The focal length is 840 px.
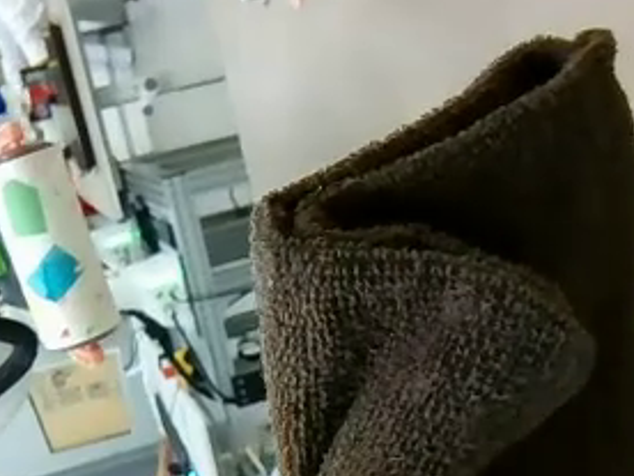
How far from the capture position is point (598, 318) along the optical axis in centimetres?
13.6

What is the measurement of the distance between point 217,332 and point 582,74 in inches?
78.20

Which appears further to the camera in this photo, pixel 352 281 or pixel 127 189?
pixel 127 189

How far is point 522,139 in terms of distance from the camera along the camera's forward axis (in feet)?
0.414

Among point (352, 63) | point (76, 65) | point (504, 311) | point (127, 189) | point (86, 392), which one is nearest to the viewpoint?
point (504, 311)

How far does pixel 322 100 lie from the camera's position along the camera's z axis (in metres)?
0.565

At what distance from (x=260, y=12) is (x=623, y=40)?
0.391m

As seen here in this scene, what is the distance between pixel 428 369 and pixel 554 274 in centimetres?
2.9

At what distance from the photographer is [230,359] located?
2084 mm

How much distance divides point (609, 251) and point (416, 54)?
0.313 metres

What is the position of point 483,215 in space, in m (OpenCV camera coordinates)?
(0.026, -0.004, 0.128)

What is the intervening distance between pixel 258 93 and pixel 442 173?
0.582 metres

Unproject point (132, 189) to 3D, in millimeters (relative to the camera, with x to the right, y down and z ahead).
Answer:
(-529, -144, 2378)

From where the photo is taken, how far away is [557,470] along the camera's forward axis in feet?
0.453

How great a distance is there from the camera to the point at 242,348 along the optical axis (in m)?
2.144

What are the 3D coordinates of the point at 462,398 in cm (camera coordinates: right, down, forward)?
(2.1, 2.2, 11.7)

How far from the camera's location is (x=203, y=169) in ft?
7.179

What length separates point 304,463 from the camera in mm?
127

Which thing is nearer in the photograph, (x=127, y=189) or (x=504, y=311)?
(x=504, y=311)

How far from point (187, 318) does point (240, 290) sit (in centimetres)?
16.2

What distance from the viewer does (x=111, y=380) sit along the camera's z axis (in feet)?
9.550

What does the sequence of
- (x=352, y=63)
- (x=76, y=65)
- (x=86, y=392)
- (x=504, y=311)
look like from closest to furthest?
(x=504, y=311), (x=352, y=63), (x=76, y=65), (x=86, y=392)

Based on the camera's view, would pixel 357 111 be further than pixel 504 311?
Yes
